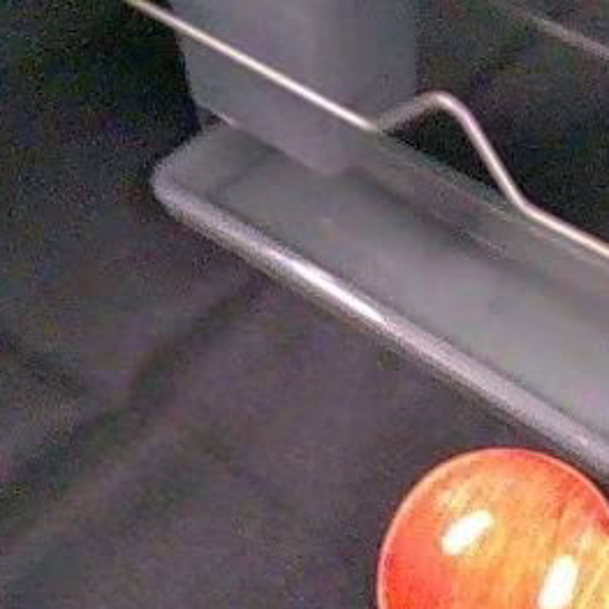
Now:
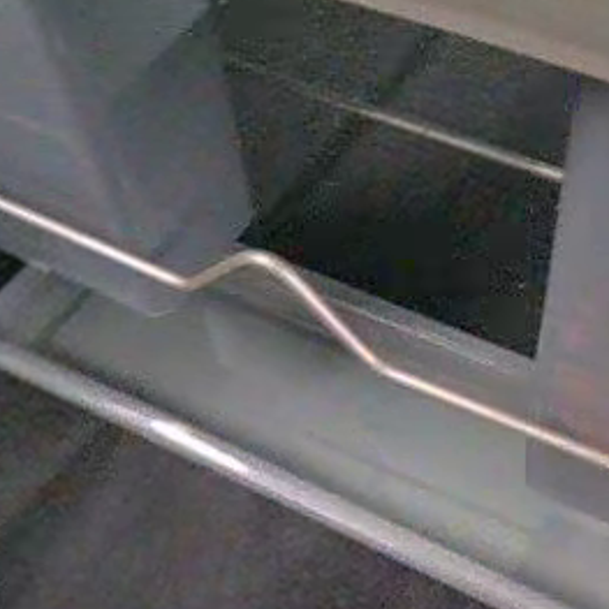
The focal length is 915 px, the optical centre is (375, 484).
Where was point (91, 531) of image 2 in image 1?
[233, 355]
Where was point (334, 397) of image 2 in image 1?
[456, 275]
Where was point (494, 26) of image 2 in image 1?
out of view
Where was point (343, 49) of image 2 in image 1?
out of view
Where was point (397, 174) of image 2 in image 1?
[532, 105]
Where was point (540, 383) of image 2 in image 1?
out of view
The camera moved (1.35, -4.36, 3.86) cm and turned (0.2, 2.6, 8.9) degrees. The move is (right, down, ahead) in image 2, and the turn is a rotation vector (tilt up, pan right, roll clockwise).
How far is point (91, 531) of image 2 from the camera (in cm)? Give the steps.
In image 1: (233, 355)
Lens distortion: small
With the camera's turn undone = (233, 355) rotated by (-0.2, -2.6, -8.9) degrees = (172, 384)
Disparity in y = 384 - 531 = -147 px
Pixels from centre = 384 - 484 = -100 px
Depth = (focal length * move down - pixels from centre * move ahead) / disparity = (915 * (-4.36) - (-100) * 3.86) / (-147) = (-3989.4 - (-386)) / (-147) = -3603.4 / (-147) = 24.5 cm
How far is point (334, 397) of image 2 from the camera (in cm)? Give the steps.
In image 1: (456, 275)
Lens distortion: small
With the camera's turn undone = (456, 275) rotated by (-0.2, -2.6, -8.9) degrees = (381, 272)
Disparity in y = 272 - 397 = -125 px
Pixels from centre = 272 - 484 = -212 px
Depth = (focal length * move down - pixels from centre * move ahead) / disparity = (915 * (-4.36) - (-212) * 3.86) / (-125) = (-3989.4 - (-818.32)) / (-125) = -3171.08 / (-125) = 25.4 cm
